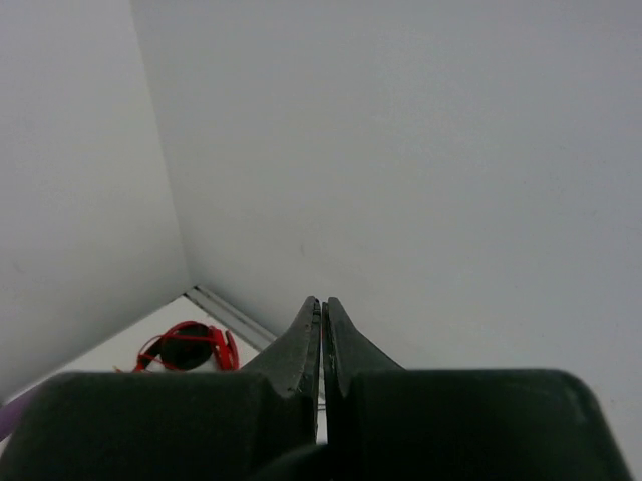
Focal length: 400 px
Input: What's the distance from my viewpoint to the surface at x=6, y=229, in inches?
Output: 25.1 in
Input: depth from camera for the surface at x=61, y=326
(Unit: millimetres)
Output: 765 mm
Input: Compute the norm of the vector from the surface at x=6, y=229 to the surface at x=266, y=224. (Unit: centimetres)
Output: 42.1 cm
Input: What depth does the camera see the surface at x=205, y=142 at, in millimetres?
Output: 698 mm
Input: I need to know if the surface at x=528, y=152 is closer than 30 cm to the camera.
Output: Nope
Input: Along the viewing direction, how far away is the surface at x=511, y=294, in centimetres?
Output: 43.7 cm
